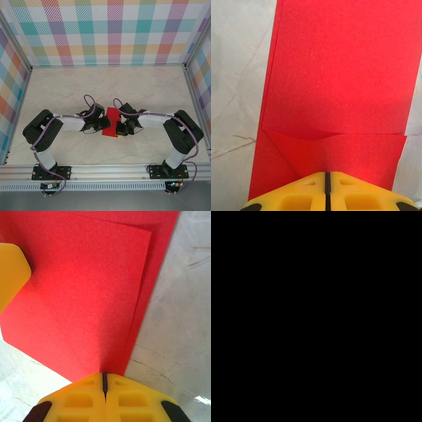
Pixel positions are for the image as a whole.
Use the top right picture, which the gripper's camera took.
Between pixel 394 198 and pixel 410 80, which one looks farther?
pixel 410 80

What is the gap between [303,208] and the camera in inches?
2.82

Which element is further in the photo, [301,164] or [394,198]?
[301,164]

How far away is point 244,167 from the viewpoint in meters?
0.07

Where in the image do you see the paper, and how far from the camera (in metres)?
(344, 75), 0.090 metres

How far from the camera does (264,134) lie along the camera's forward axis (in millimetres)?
73

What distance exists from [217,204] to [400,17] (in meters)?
0.12

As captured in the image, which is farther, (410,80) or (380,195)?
(410,80)

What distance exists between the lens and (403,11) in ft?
0.35

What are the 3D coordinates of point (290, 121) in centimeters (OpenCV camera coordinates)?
(-1.0, 0.6, 7.8)

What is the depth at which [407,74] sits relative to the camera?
0.387 feet

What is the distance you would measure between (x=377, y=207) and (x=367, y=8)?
0.273 feet

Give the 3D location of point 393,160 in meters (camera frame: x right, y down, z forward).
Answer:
(0.050, 0.035, 0.125)

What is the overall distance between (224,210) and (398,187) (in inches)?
4.44

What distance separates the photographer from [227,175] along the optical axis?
0.224 feet

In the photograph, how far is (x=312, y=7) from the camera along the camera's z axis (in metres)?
0.07

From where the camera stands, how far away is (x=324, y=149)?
9.1 cm

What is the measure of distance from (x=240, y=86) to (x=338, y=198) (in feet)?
0.16
